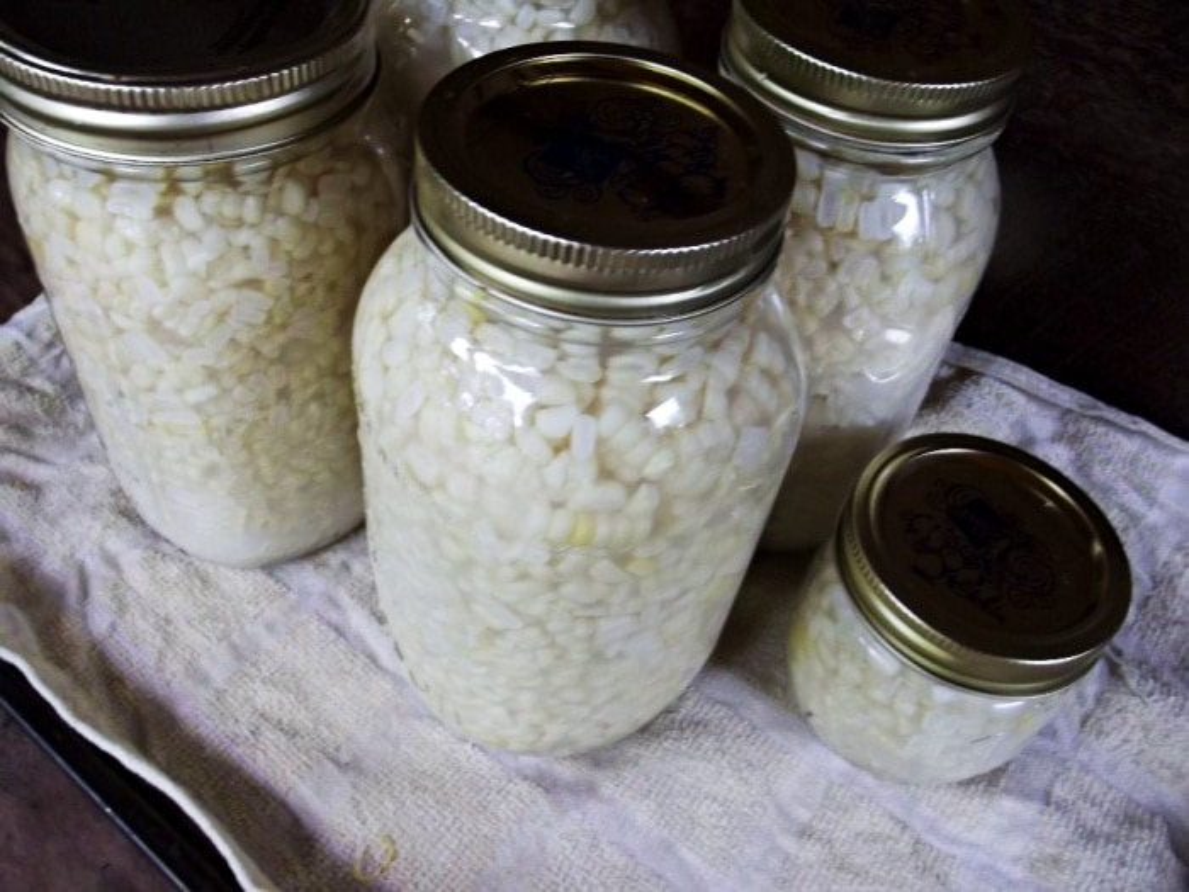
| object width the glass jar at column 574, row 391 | 0.095 meters |
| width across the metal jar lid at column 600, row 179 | 0.075 meters |
